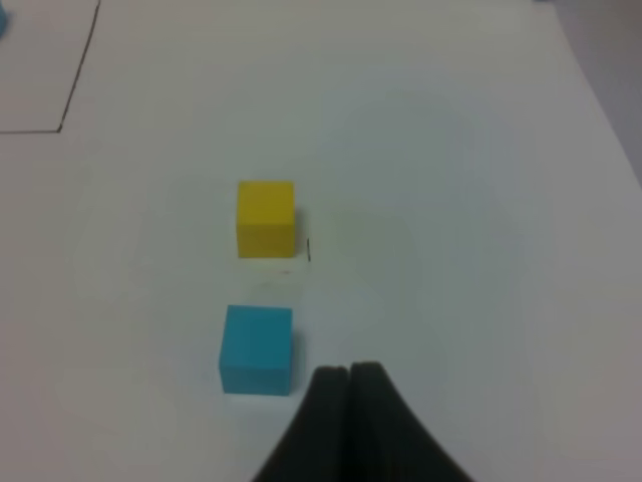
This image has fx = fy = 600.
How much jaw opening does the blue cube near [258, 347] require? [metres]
0.041 metres
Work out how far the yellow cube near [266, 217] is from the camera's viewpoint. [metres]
0.411 metres
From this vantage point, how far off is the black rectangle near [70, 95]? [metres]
0.537 metres
